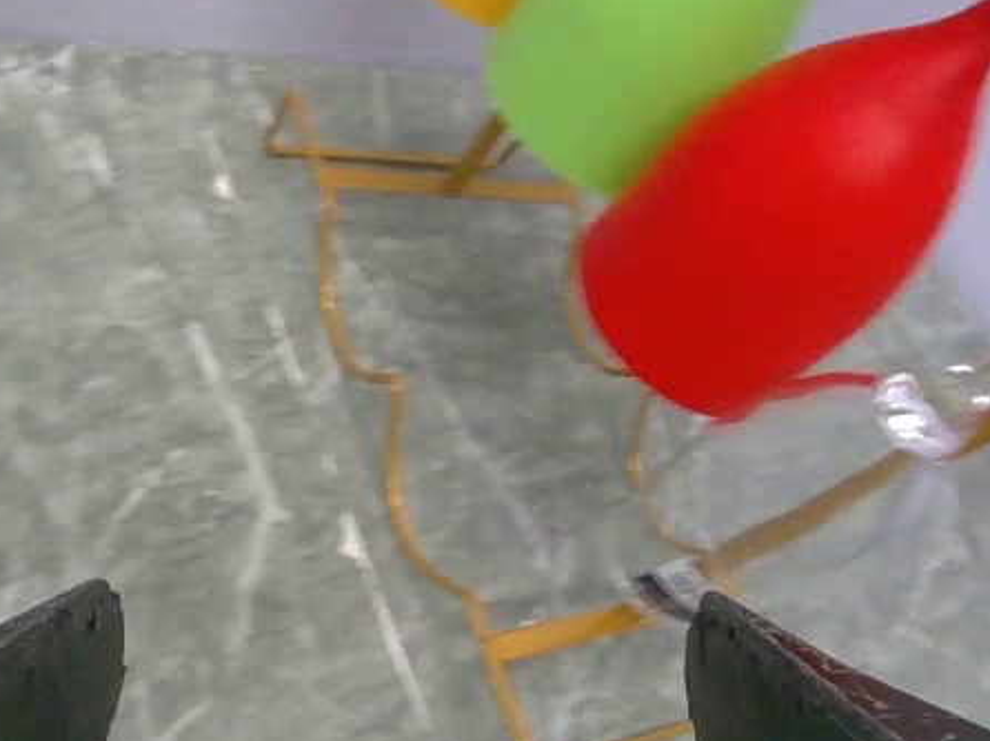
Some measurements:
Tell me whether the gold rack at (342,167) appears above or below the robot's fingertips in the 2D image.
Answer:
above
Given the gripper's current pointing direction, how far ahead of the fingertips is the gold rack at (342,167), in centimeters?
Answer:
38.8
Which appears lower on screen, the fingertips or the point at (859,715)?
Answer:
the point at (859,715)
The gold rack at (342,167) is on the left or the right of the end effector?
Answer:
left
